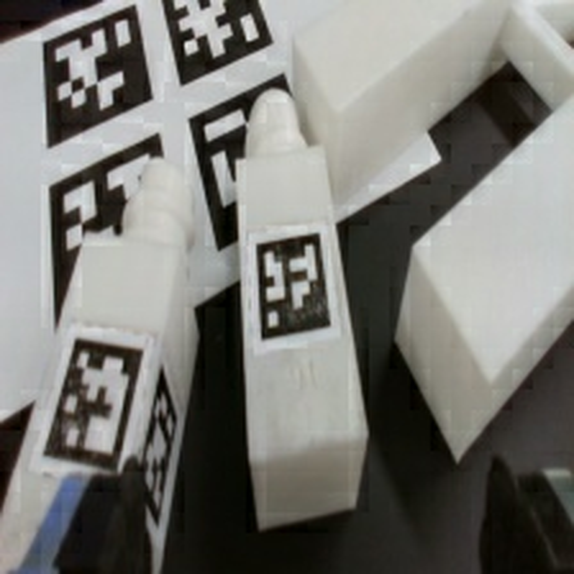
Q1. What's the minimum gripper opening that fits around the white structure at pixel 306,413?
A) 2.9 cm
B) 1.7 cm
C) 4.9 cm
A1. A

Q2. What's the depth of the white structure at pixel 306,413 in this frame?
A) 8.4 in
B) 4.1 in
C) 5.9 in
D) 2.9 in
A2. B

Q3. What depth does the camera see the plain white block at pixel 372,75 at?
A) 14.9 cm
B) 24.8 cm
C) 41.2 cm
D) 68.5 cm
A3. A

